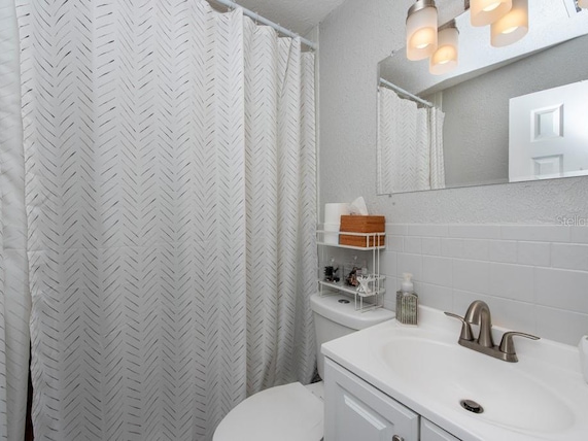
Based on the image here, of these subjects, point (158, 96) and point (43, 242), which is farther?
point (158, 96)

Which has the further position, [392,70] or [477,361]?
[392,70]

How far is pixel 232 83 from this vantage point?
1.20m

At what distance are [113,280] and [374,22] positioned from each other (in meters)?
1.51

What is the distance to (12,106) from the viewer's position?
831 mm

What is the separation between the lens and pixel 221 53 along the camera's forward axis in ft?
3.92

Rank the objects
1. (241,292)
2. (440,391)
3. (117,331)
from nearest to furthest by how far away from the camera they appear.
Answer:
1. (440,391)
2. (117,331)
3. (241,292)

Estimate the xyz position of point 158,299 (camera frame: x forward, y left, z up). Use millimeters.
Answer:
(1067, 541, -313)

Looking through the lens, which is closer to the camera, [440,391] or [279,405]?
[440,391]

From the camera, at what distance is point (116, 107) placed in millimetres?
987

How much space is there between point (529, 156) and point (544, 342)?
510 millimetres

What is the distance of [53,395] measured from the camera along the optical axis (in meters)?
0.88

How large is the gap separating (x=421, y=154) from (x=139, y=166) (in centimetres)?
108

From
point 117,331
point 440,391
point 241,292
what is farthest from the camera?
point 241,292

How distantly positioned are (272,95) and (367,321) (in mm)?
1091

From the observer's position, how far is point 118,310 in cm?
100

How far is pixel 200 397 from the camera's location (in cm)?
115

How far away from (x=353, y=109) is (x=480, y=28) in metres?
0.53

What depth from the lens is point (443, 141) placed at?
3.20 ft

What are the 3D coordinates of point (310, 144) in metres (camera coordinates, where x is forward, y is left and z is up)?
(1.51, -0.09, 0.42)

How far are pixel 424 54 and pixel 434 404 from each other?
1.05m

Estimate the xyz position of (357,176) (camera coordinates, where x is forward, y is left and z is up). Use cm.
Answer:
(130, -30, 21)

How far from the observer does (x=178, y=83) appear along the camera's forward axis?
110cm
